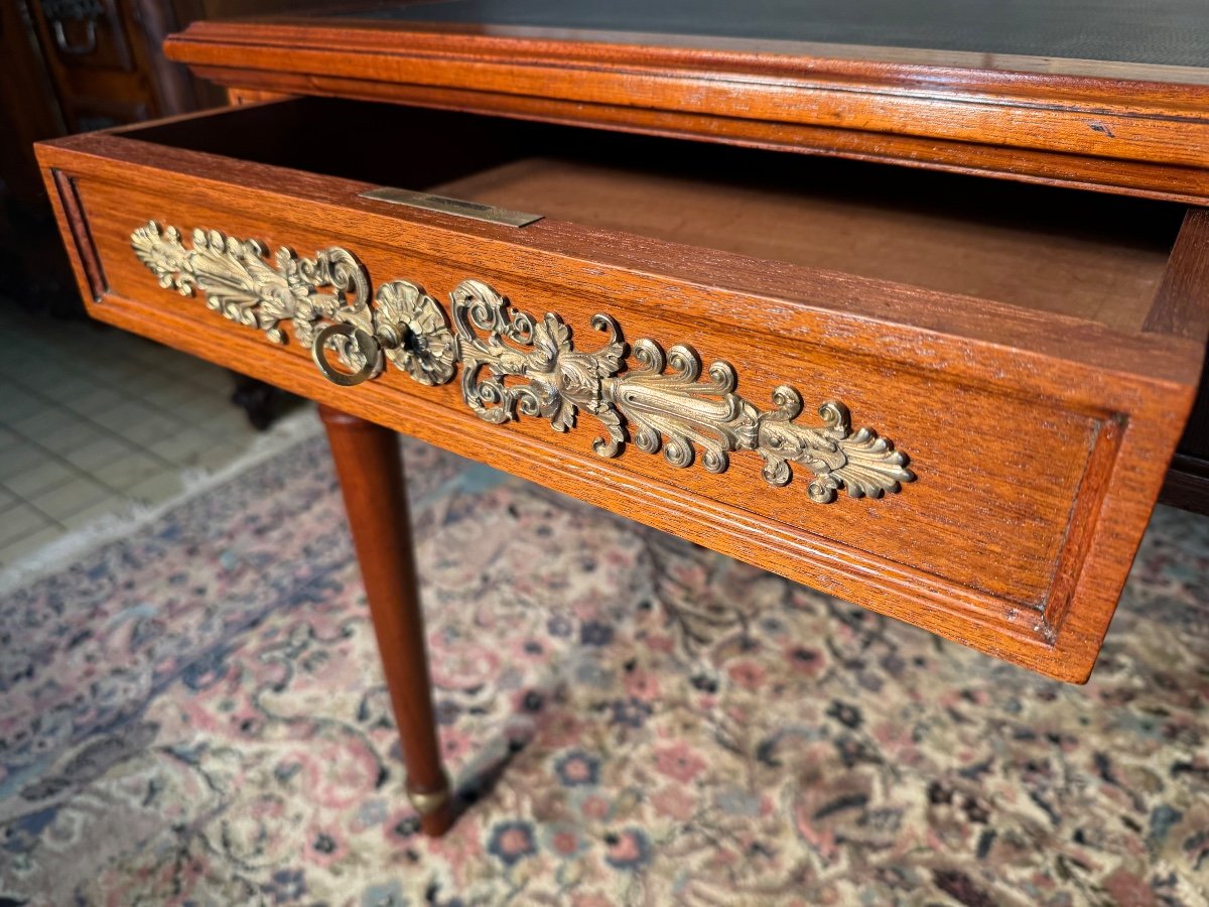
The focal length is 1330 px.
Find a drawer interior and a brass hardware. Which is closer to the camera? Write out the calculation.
Drawer interior: at (733, 200), depth ≈ 61.1 cm
Brass hardware: at (524, 361), depth ≈ 46.2 cm
Comparison: 46.2 < 61.1
Answer: brass hardware
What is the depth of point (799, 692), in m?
0.818
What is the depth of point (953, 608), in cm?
42.0
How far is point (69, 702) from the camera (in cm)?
80.7
